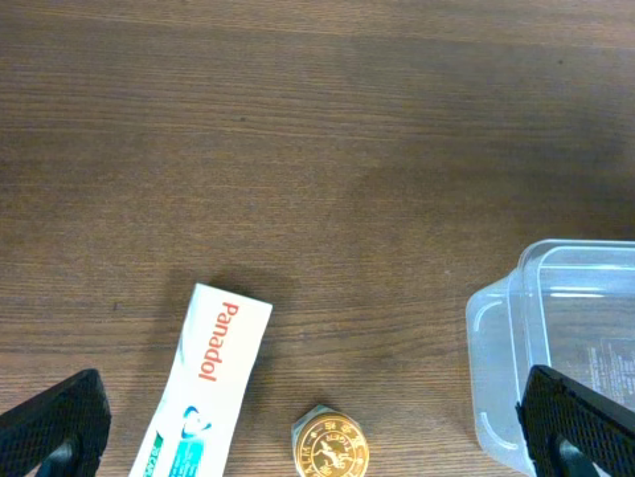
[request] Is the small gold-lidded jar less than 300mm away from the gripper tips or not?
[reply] Yes
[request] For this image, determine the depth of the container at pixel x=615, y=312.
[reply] 322mm
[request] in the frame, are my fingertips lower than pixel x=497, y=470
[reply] No
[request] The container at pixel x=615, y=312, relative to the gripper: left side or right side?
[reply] Right
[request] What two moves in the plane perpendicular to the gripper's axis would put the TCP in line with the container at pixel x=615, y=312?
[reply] Right 225mm, down 119mm
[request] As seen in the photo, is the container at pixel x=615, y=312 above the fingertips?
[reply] Yes
